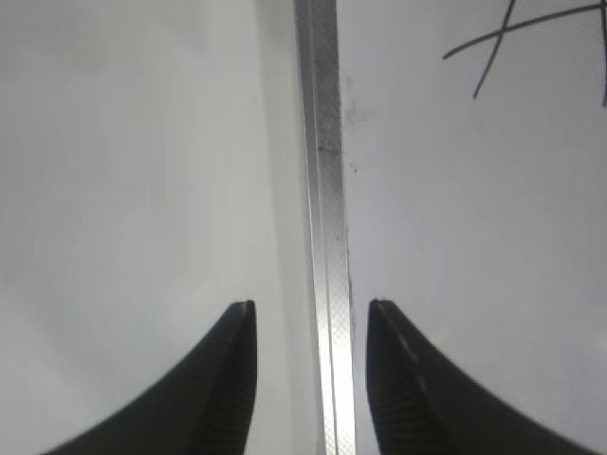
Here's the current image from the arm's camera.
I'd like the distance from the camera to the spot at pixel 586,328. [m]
Roughly 0.271 meters.
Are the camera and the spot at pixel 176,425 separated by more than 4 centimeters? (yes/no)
yes
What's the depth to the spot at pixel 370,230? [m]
Estimated at 0.250 meters.
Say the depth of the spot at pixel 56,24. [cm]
The depth is 21.6 centimeters.
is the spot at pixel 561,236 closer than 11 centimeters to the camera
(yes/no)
no
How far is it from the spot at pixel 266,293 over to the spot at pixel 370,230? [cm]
6.7 centimeters or so.
